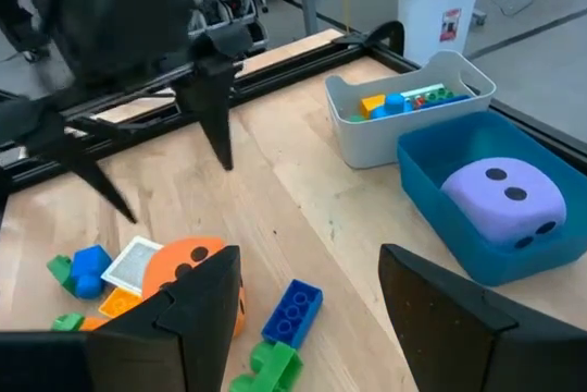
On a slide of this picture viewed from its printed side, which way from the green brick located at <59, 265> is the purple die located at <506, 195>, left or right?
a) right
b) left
a
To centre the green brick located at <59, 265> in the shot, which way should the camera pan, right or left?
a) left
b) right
a
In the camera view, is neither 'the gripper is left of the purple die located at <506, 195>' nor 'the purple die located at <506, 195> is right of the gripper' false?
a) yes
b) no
a
